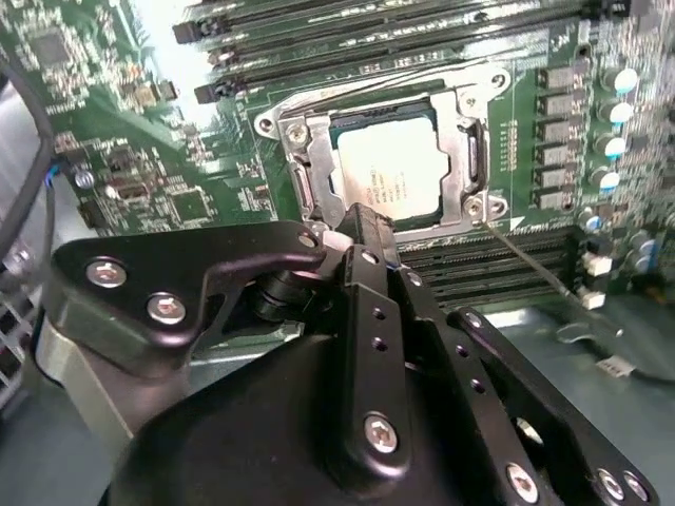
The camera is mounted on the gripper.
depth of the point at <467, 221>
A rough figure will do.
I'd say 0.20 m.

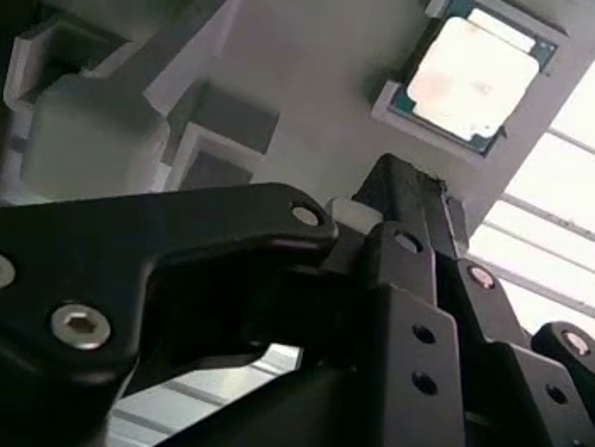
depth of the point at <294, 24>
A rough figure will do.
I'd say 0.28 m.

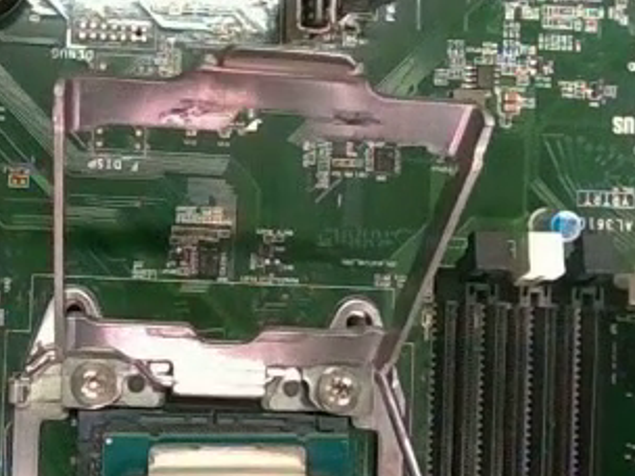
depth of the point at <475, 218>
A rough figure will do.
I'd say 0.18 m.

